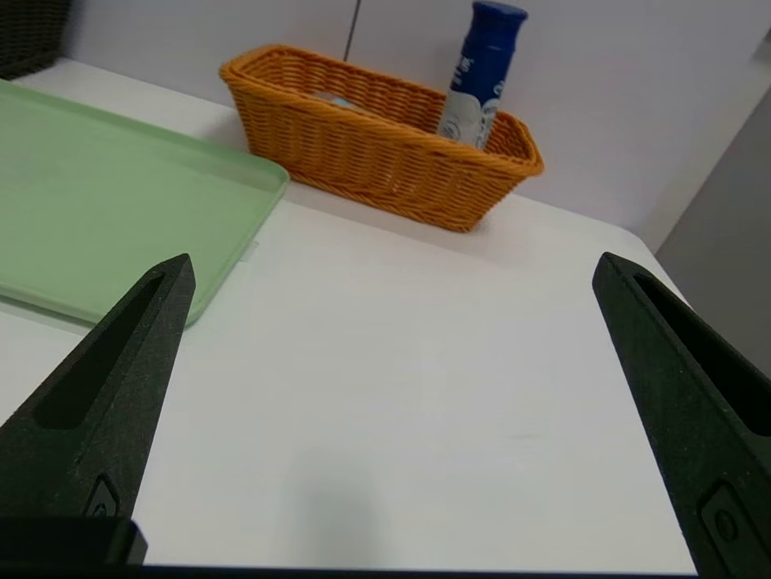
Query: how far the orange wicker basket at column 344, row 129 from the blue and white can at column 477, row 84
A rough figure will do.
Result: around 0.13 metres
